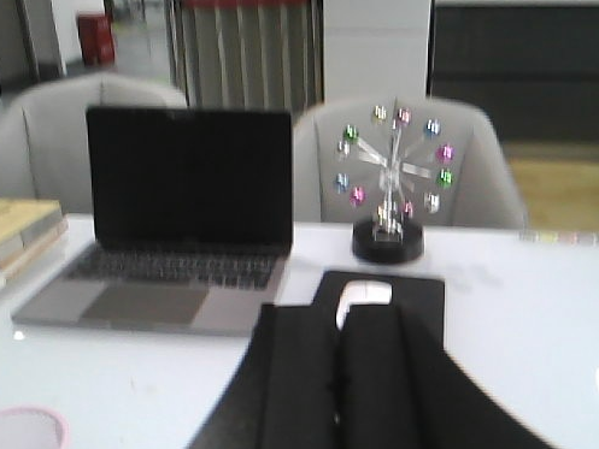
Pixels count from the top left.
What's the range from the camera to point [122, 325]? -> 715 mm
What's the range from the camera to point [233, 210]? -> 866 mm
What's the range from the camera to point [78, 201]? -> 1292 mm
